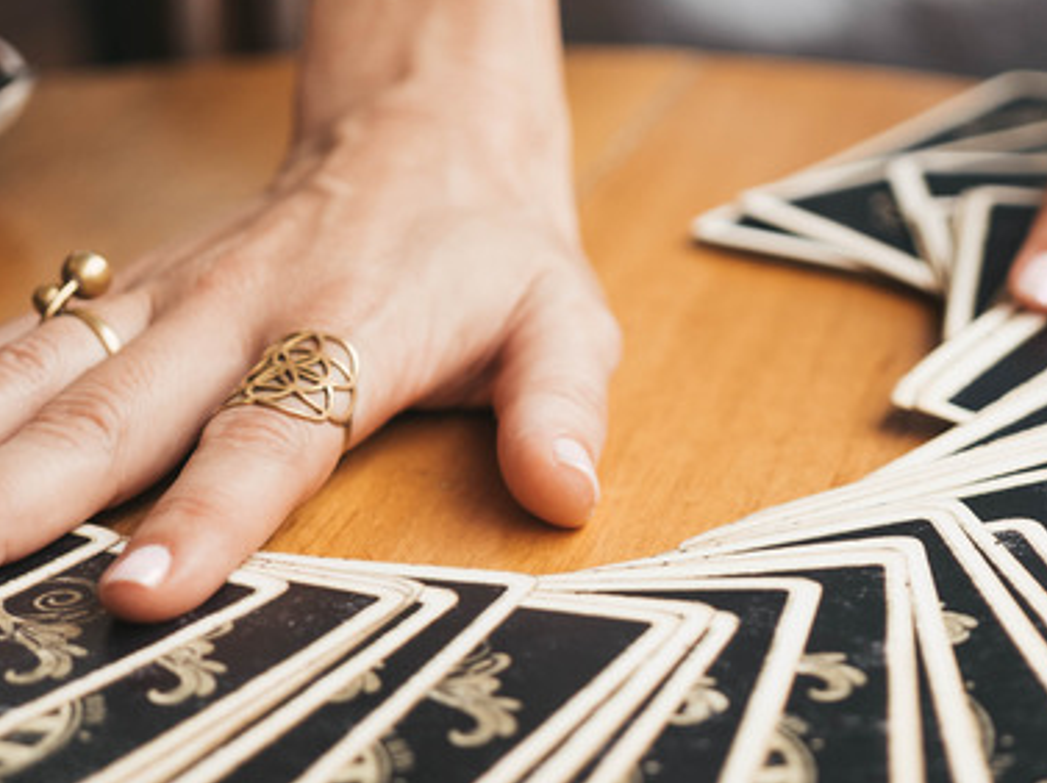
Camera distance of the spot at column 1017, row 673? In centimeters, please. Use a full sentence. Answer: From the lens, the spot at column 1017, row 673 is about 29.6 cm away.
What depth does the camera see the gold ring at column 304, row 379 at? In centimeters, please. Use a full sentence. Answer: The gold ring at column 304, row 379 appears at a camera distance of 35.6 cm.
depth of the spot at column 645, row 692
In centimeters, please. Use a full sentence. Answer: From where the picture was taken, the spot at column 645, row 692 is about 29.3 cm away.
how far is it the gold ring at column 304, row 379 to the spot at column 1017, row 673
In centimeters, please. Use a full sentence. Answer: Between the gold ring at column 304, row 379 and the spot at column 1017, row 673, the distance is 13.9 cm.
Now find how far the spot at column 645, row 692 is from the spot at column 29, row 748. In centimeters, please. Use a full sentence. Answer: As the crow flies, the spot at column 29, row 748 to the spot at column 645, row 692 is 8.4 cm.
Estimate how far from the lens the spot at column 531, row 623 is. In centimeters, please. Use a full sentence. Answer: The image puts the spot at column 531, row 623 at a depth of 31.0 cm.
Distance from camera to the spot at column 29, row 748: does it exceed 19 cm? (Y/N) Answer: Y.
